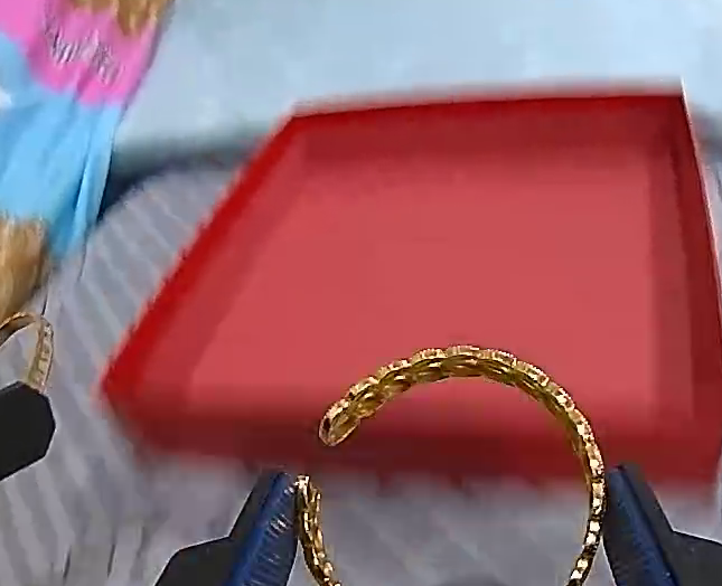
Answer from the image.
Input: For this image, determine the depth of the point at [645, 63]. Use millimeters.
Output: About 401 mm.
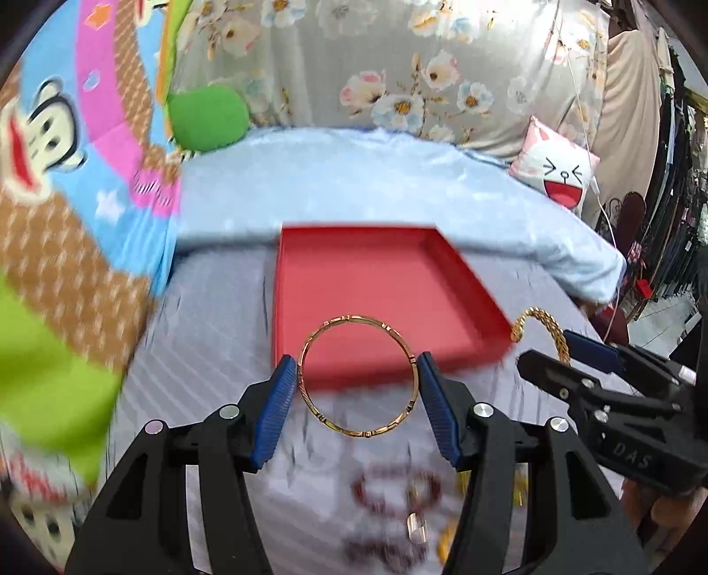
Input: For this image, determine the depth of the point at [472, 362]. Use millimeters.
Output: About 246 mm.
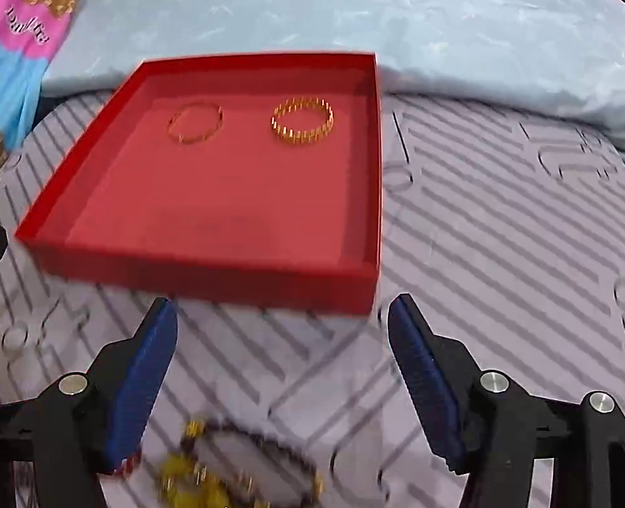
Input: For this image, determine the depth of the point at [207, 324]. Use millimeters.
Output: About 231 mm.
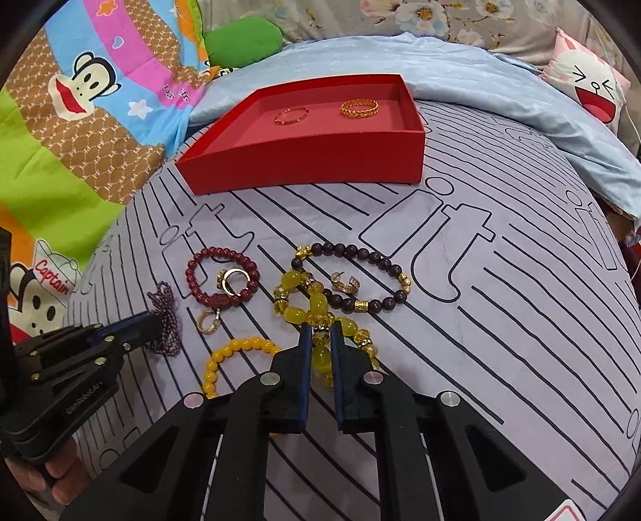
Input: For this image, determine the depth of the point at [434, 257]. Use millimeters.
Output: About 151 mm.
